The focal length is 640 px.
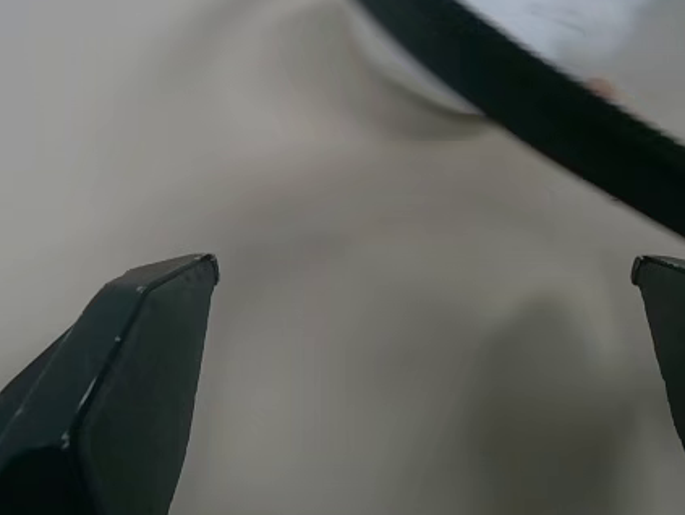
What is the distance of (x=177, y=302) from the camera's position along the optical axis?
0.083 meters

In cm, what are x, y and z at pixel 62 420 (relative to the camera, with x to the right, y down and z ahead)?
(-2.6, 1.5, 6.1)

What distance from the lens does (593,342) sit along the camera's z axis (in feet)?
0.365

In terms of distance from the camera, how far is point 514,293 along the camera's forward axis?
11.8 cm

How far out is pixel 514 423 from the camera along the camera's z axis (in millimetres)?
108

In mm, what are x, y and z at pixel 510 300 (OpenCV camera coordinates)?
(31, 8, 118)

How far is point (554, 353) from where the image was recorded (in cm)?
11.2

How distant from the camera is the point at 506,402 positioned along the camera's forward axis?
0.110m

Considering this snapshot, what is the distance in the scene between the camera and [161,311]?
77mm

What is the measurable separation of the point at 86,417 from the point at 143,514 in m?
0.017

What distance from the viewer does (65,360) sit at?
0.067m

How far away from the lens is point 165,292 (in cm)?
8.0

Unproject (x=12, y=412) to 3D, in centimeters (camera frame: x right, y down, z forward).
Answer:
(-3.1, 1.5, 6.3)
